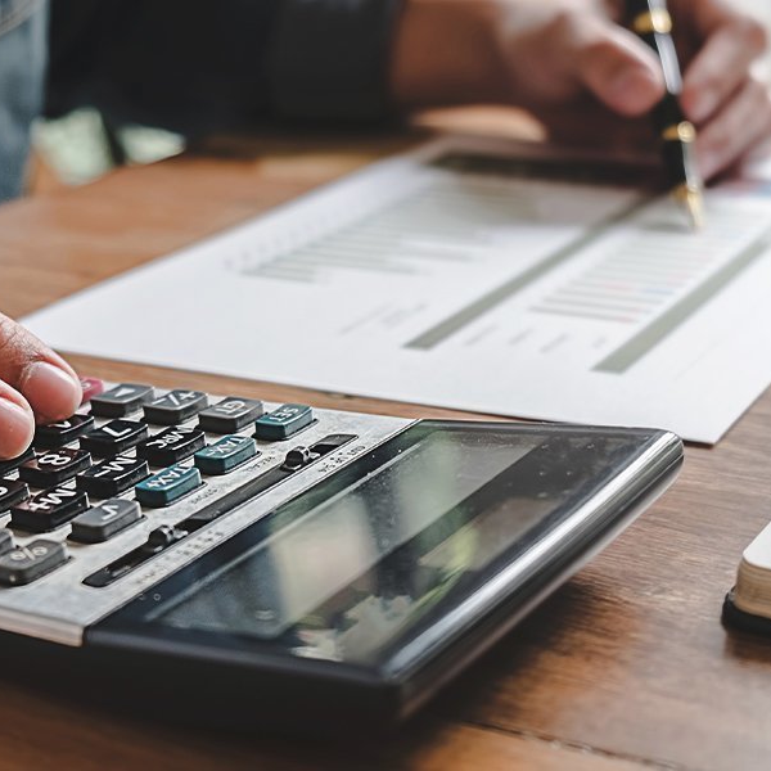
In terms of depth, which comes first from the camera: the white page seen at (519, 285) or the calculator display screen? -> the calculator display screen
